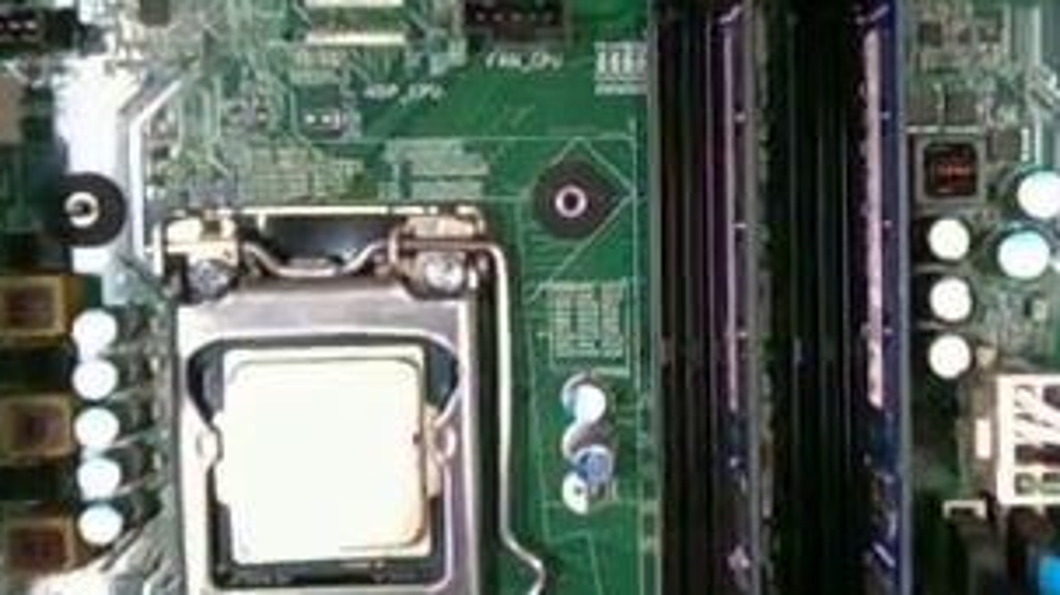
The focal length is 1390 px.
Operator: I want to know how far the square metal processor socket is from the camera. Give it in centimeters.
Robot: About 21.1 centimetres.
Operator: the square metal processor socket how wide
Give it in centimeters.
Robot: About 3.1 centimetres.
